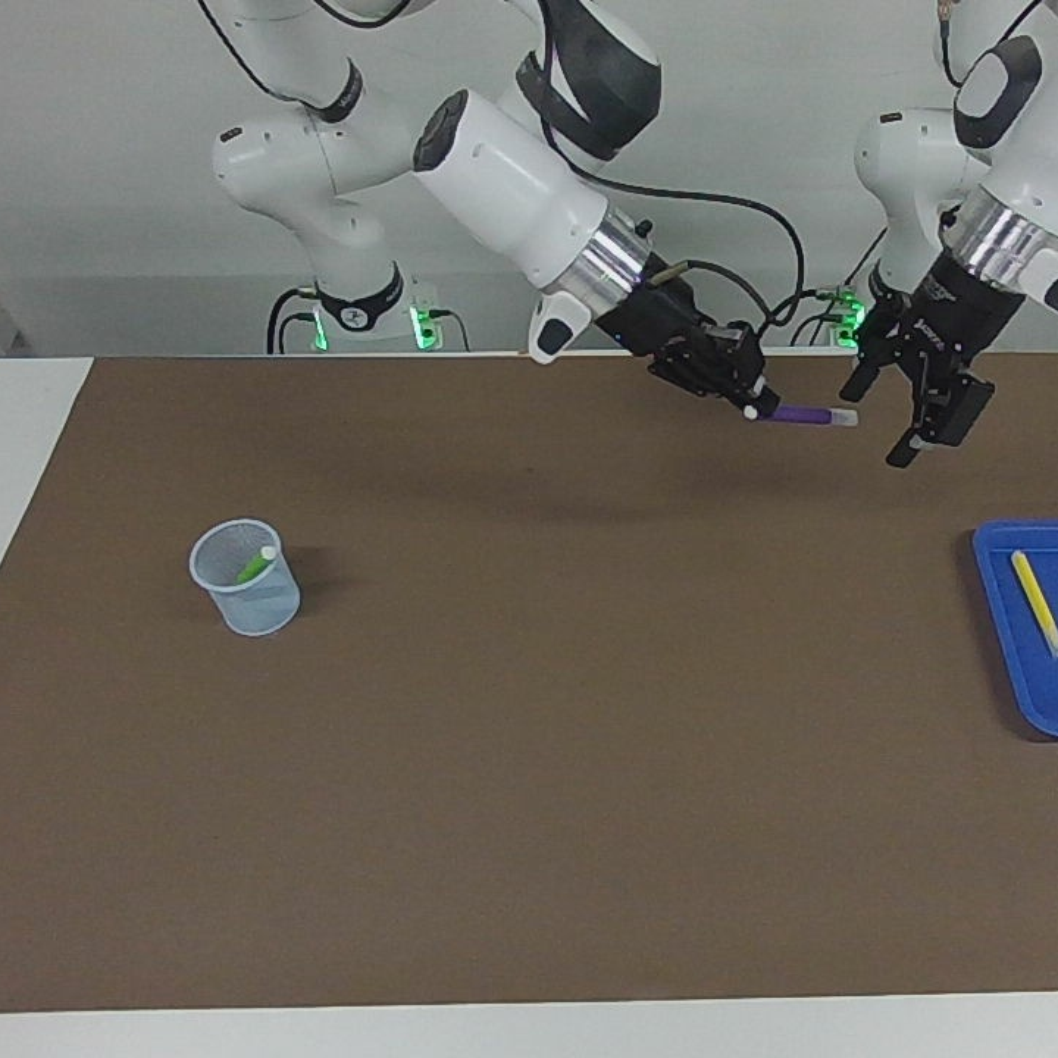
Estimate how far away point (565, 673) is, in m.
0.964
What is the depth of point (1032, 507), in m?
1.100
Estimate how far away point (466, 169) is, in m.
0.629
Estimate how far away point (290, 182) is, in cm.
109.6
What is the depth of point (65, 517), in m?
1.066
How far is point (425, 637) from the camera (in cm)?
98.8
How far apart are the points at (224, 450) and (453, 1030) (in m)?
0.738
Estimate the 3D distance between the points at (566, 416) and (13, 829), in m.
0.732
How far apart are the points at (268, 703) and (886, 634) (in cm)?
66.6
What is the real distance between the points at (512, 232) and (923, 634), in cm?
62.5
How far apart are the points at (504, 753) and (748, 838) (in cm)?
25.6
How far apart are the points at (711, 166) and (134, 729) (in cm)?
136.7
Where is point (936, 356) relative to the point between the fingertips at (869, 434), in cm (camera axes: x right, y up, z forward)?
3.5, 5.4, -7.6
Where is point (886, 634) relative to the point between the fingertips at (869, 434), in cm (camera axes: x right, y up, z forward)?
6.9, -20.0, 20.0
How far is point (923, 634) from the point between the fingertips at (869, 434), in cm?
30.3
